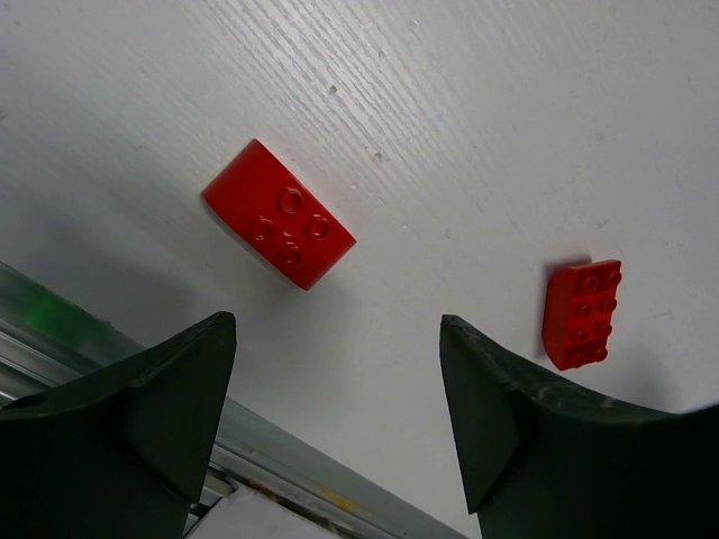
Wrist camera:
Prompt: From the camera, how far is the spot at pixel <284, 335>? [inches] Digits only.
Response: 8.4

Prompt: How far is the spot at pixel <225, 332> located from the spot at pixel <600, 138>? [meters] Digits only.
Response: 0.211

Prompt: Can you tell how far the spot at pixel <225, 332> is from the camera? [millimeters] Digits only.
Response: 140

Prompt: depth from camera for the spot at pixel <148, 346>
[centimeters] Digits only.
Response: 19.4

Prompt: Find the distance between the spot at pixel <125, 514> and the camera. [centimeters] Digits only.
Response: 8.0

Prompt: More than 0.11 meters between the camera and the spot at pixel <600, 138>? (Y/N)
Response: Y

